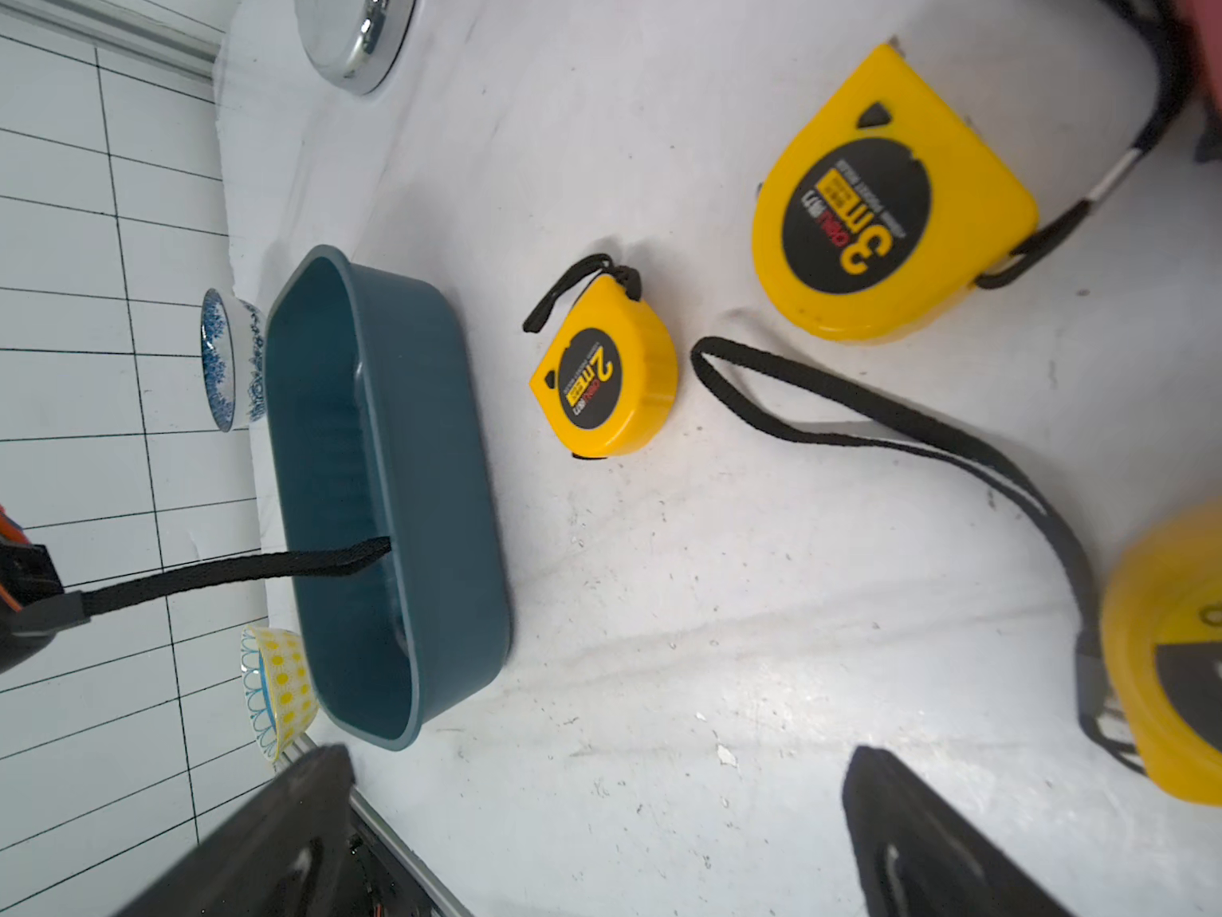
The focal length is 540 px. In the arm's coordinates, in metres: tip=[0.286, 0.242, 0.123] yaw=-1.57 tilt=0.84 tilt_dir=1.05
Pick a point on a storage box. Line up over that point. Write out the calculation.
Storage box: at (433, 458)
Spot straight below the gripper: (834, 621)
Error right in the image ~ -0.177 m
Error up in the image ~ 0.043 m
Image right, in the arm's axes = (cos(yaw), sin(yaw)) = (cos(-1.57), sin(-1.57)) = (0.001, -1.000)
Image up, in the arm's axes = (-sin(yaw), cos(yaw)) = (1.000, 0.001)
Move = error right * image right + error up * image up = -0.177 * (0.001, -1.000) + 0.043 * (1.000, 0.001) = (0.043, 0.177) m
Goal = tip + move = (0.286, 0.242) + (0.043, 0.177) = (0.329, 0.419) m
Length of the move = sqrt(0.043**2 + 0.177**2) = 0.182 m
Lined up to begin with (within 0.02 m)? 0.182 >= 0.02, so no
